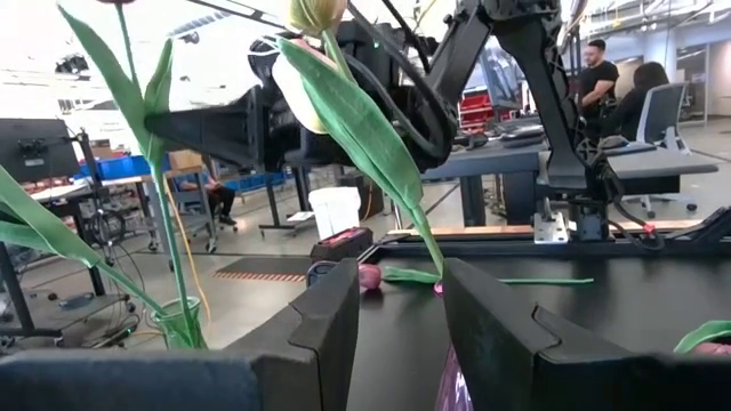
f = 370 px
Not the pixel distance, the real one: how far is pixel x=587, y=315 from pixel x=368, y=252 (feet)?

1.3

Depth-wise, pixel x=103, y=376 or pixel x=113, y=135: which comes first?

pixel x=103, y=376

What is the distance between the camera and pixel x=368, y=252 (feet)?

2.3

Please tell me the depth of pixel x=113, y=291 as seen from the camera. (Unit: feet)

9.6

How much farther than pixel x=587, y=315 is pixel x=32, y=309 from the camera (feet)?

7.7

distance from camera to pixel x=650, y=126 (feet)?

9.7

